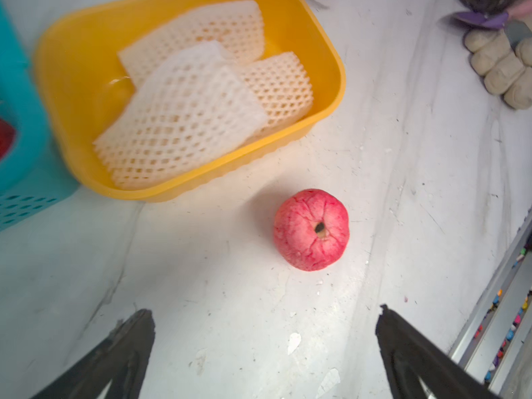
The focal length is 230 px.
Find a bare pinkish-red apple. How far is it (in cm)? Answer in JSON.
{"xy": [311, 217], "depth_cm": 18.3}
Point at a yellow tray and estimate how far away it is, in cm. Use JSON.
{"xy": [85, 86], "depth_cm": 21.7}
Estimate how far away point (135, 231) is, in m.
0.214
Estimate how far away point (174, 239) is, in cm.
21.9
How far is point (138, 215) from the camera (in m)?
0.218
